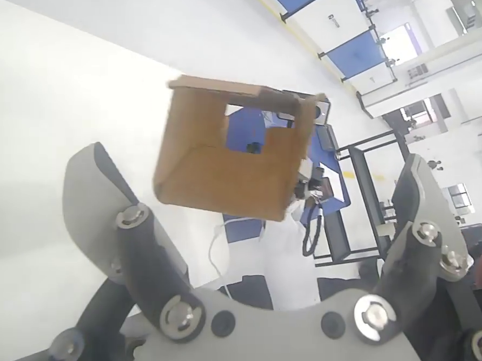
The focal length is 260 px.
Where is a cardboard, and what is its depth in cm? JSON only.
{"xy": [197, 172], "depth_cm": 16.7}
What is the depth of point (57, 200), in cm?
42.0
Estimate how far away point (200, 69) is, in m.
2.057
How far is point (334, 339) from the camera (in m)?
0.057
